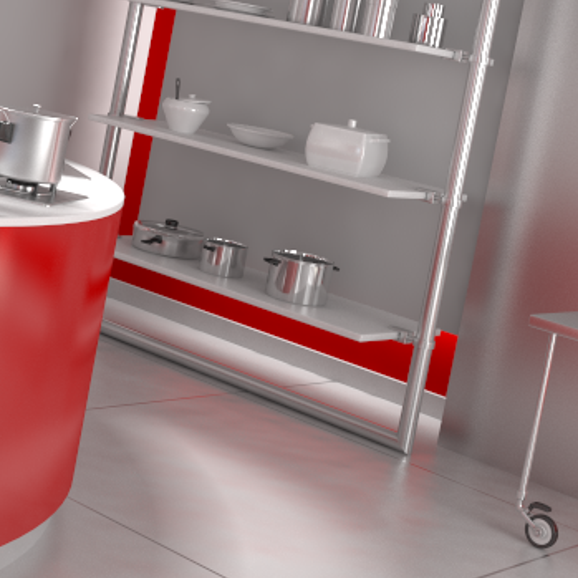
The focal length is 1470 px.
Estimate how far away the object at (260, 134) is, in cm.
586.9
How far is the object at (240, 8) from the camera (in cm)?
572.3
